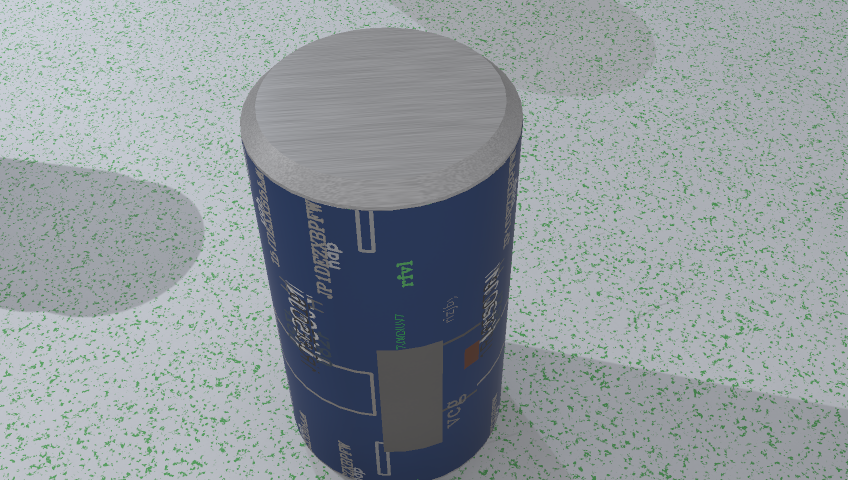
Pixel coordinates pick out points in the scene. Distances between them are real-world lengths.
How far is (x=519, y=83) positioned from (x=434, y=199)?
239 millimetres

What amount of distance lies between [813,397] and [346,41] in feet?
0.62

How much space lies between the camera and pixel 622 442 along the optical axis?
293 millimetres

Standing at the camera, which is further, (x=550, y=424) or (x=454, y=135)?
(x=550, y=424)

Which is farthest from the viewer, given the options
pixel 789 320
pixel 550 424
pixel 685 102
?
pixel 685 102

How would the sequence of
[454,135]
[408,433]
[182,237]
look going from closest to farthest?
[454,135] → [408,433] → [182,237]

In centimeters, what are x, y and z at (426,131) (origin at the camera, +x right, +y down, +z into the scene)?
(0.1, -2.4, 20.8)

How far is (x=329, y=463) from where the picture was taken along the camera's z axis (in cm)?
28.0

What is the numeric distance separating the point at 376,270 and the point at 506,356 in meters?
0.12

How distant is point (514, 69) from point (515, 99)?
8.61 inches

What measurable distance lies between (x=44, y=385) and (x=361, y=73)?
16.5 centimetres

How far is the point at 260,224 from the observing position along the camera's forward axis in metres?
0.23

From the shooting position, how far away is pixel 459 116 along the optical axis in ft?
0.69

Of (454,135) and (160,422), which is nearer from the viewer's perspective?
(454,135)

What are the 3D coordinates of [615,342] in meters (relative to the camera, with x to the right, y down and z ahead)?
(0.065, 0.035, 0.320)

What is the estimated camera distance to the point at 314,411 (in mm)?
264

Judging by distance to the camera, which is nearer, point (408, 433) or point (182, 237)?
point (408, 433)

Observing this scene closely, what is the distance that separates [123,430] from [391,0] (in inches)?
10.49

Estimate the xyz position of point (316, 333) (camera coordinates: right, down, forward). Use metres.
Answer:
(-0.027, 0.023, 0.234)

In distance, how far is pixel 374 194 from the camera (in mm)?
197

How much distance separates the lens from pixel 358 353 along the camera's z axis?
0.765ft

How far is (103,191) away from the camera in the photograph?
1.236 feet

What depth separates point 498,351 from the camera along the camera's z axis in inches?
10.32
